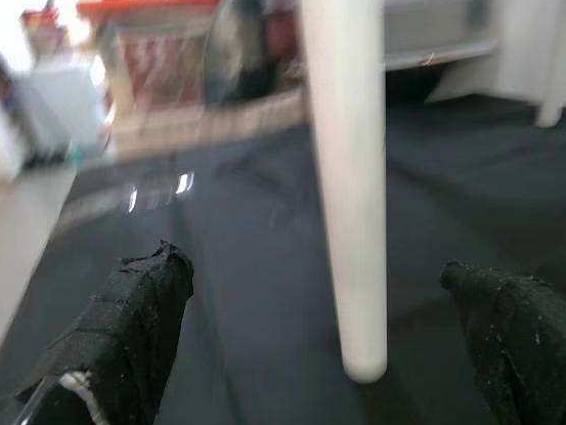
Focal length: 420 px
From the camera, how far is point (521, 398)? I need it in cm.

About 7.3 centimeters.

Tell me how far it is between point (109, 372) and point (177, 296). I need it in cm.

About 3.1 centimeters.

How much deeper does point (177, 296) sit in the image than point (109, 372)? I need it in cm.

About 3.1 centimeters.

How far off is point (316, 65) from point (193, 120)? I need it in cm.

About 93.1 centimeters.

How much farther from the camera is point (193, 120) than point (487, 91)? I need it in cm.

About 17.4 centimeters.

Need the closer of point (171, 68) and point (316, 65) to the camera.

Point (316, 65).

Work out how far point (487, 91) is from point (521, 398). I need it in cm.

About 90.8 centimeters.

